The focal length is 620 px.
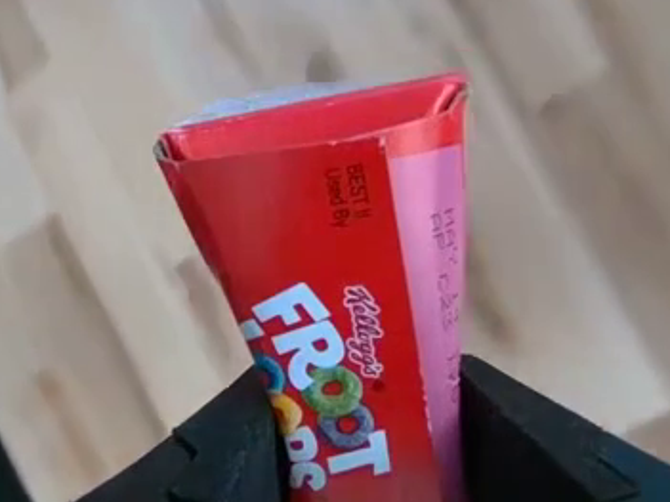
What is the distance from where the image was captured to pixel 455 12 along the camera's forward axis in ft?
0.928

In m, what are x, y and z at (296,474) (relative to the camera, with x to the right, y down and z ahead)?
(-0.005, 0.032, 0.087)

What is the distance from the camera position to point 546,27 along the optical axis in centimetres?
27.6

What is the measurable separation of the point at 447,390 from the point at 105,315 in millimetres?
271

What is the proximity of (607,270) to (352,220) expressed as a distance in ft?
0.751

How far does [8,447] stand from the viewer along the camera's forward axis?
1.097ft

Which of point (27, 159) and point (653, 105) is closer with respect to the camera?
point (653, 105)

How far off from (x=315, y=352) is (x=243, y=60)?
0.813ft

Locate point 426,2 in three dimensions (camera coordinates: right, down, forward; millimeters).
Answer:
(41, -112, 285)

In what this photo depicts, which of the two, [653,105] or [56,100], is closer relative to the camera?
[653,105]

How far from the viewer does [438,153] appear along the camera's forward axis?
78 millimetres

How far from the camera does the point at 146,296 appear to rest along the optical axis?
1.036ft

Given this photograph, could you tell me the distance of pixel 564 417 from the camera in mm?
79

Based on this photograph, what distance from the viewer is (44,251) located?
32.6cm

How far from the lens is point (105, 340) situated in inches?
12.63

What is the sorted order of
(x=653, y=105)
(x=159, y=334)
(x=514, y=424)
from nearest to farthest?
(x=514, y=424) → (x=653, y=105) → (x=159, y=334)

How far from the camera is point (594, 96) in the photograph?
0.895 ft

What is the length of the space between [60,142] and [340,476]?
29.1 centimetres

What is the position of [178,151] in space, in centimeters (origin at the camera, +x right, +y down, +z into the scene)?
(-2.1, -1.3, 8.1)

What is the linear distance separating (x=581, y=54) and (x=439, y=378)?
0.765ft

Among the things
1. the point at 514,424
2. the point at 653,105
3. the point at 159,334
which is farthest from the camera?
the point at 159,334

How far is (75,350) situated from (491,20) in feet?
0.864
